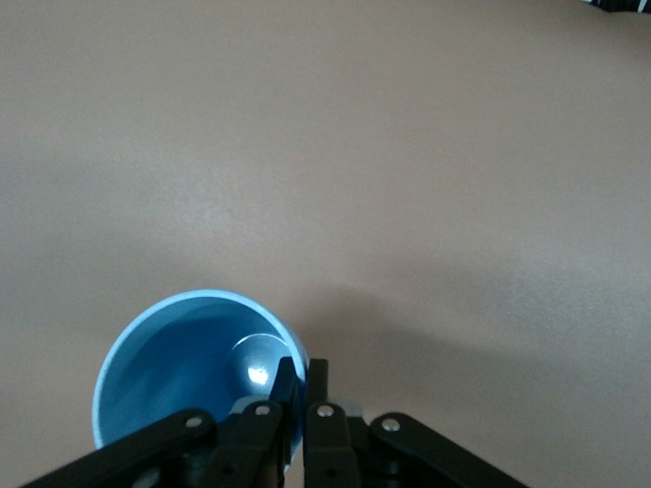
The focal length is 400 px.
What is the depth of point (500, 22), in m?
0.296
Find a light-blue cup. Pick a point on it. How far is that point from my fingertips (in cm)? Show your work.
Where the fingertips would meet: at (303, 397), depth: about 16.4 cm
Light-blue cup: at (204, 350), depth: about 21.5 cm
Forward = object depth - fingertip depth = 21.5 - 16.4 = 5.1 cm
Right of the fingertips: about -5.7 cm
Down from the fingertips: about -0.7 cm
Distance = sqrt(forward^2 + right^2 + down^2) = sqrt(5.1^2 + (-5.7)^2 + (-0.7)^2) = 7.7 cm
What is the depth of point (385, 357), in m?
0.301
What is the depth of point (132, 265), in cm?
31.3
